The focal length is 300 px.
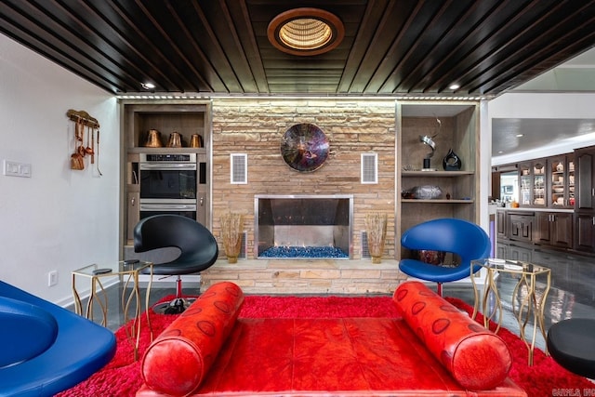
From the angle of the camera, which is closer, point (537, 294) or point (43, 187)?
point (43, 187)

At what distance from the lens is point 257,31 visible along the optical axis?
2.40 metres

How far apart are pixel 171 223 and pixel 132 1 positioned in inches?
77.5

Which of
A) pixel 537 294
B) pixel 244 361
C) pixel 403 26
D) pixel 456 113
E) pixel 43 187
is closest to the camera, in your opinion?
pixel 244 361

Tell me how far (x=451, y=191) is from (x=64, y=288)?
195 inches

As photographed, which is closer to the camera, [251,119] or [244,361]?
[244,361]

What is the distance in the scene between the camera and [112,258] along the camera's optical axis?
12.4 ft

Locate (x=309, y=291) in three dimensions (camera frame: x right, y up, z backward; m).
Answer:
(0.14, -1.09, -3.48)

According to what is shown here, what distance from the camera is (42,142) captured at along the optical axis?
277 cm

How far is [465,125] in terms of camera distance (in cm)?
410

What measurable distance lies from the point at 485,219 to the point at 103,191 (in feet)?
15.9

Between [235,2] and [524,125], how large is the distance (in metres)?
4.99

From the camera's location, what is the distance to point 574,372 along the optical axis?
114cm

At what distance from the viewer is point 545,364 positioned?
1.85 m

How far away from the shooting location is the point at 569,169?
22.0 feet

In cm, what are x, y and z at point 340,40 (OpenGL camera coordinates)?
(35, 128, -241)

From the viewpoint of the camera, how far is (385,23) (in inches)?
89.4

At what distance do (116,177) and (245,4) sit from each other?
9.48 ft

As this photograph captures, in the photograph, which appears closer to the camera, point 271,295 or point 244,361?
point 244,361

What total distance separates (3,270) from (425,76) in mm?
4295

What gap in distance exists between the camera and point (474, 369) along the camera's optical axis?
948 mm

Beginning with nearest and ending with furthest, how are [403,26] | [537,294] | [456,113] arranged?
[403,26] < [537,294] < [456,113]

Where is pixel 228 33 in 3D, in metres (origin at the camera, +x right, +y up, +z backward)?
(-0.56, 1.34, -2.42)
